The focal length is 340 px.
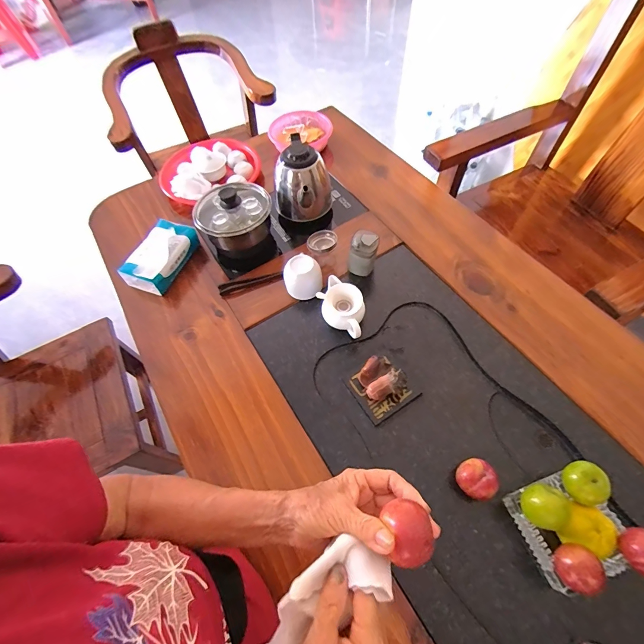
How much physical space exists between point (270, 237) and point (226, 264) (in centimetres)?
12.5

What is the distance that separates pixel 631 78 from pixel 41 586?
174.5 cm

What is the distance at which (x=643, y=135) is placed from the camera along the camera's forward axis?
98.0cm

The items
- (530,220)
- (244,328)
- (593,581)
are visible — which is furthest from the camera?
(530,220)

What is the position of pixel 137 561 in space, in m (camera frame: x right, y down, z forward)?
(-0.153, 0.198, 0.279)

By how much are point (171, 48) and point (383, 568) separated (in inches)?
73.57

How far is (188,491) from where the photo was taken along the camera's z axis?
34.7 centimetres

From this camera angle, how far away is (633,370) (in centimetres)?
58.5

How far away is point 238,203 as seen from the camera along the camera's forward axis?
70.9 centimetres

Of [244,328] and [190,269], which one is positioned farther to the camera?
[190,269]

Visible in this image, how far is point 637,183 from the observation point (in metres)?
1.019

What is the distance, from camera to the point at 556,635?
42.0 centimetres

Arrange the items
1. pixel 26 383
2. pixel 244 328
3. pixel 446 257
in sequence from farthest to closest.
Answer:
pixel 26 383 → pixel 446 257 → pixel 244 328

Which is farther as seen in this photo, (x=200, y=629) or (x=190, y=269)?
(x=190, y=269)

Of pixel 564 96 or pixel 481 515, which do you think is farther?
pixel 564 96

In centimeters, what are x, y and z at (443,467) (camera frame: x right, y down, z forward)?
(18.9, 22.7, 52.4)

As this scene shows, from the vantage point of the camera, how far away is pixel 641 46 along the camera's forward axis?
1.031 meters

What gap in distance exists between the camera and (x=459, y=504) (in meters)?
0.500

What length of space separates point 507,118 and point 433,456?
3.698 ft

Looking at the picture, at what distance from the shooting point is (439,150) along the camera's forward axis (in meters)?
1.056

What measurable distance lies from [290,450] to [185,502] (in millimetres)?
229

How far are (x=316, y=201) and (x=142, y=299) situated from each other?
1.481 ft

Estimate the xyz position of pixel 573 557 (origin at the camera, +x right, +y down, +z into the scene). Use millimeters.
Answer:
(304, 284, 407)
